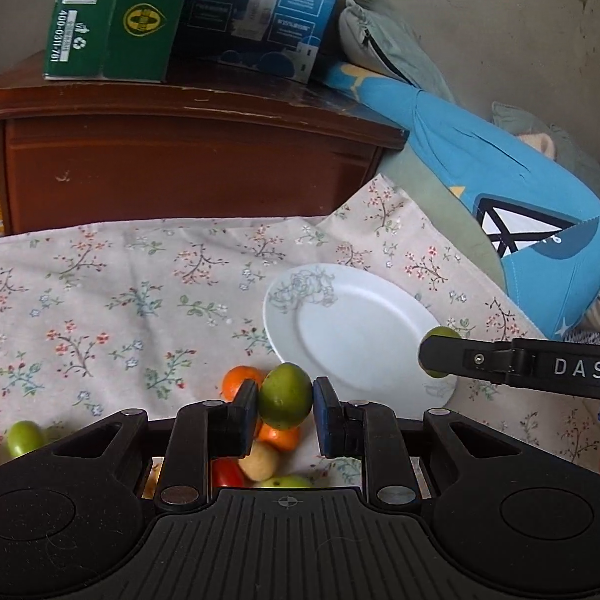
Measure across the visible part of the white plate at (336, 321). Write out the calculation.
Actual size ≈ 20.9 cm
Edges: (274, 280), (450, 397)
Size in the image = √((450 − 274)² + (397 − 280)²) = 211 px
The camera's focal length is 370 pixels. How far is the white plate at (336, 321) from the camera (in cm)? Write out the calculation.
Depth = focal length × actual size / size in the image = 370 × 20.9 / 211 = 36.6 cm
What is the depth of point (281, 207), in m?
0.462
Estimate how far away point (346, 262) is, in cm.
46.4
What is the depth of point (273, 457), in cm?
22.2
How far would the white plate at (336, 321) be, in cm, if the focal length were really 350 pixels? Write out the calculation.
Depth = focal length × actual size / size in the image = 350 × 20.9 / 211 = 34.7 cm
